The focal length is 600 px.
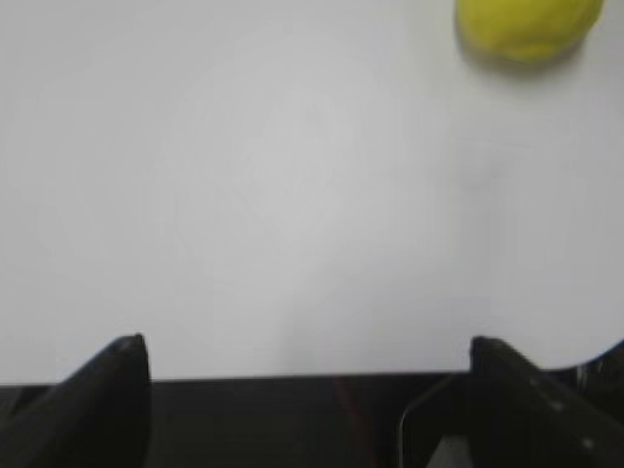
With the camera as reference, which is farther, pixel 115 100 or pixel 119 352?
pixel 115 100

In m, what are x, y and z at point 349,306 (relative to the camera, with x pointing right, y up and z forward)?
(0.016, -0.032, 0.269)

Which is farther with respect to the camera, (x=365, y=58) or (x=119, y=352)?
(x=365, y=58)

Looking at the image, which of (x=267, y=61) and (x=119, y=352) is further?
(x=267, y=61)

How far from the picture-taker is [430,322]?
263 millimetres

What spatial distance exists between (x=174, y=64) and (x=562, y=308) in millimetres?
213

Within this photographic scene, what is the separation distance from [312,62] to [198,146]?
0.226 ft

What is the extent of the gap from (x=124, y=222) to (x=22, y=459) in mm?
222

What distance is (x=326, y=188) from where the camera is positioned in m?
0.28

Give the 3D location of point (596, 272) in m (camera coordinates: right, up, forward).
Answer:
(0.119, -0.016, 0.260)

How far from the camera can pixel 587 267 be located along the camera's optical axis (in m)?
0.26

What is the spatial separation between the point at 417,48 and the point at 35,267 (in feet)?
0.69

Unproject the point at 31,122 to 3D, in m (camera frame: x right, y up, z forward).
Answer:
(-0.142, 0.056, 0.304)

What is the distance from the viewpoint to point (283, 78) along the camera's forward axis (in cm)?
29.4

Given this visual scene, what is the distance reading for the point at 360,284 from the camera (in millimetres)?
270

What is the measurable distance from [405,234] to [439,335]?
0.05m

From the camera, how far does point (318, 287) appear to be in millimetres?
272

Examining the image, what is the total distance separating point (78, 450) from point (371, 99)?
23.0cm

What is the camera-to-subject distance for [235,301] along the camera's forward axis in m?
0.28

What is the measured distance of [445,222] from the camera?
27.2cm

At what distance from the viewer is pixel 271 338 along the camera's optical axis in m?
0.27
